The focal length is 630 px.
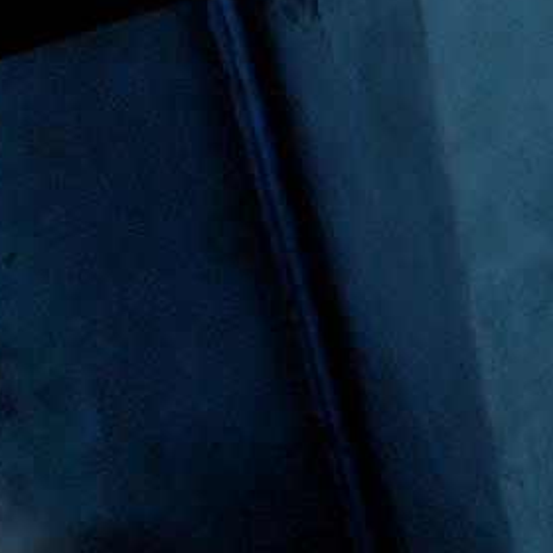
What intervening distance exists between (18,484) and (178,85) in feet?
6.72

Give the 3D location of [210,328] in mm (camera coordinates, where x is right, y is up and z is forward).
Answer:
(-329, -236, 3044)

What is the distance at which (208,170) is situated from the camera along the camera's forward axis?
2740mm

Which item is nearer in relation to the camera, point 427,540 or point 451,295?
point 451,295

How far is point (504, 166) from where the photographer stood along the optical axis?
127cm

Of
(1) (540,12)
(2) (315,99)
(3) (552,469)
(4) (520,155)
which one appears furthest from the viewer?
(2) (315,99)

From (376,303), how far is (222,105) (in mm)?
1186

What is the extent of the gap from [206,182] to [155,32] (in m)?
0.69

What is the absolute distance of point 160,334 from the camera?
9.76 ft

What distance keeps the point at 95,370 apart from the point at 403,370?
1569mm

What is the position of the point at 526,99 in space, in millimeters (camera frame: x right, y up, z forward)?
(448, 333, 1232)

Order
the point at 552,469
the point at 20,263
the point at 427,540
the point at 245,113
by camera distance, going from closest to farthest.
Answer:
the point at 552,469 → the point at 245,113 → the point at 427,540 → the point at 20,263

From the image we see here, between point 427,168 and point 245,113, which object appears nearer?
point 427,168

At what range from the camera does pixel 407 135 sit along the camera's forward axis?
4.41 ft

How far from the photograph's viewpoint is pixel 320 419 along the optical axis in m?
2.73

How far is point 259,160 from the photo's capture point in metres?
2.20

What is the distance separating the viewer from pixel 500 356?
1.45m

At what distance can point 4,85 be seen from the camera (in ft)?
7.61

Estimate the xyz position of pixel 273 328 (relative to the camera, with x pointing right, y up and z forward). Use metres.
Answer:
(-0.04, -0.24, 3.15)

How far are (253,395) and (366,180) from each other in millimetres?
1852

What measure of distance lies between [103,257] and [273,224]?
87 cm

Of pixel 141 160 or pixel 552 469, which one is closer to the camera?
pixel 552 469

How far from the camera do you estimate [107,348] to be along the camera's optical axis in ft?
9.56
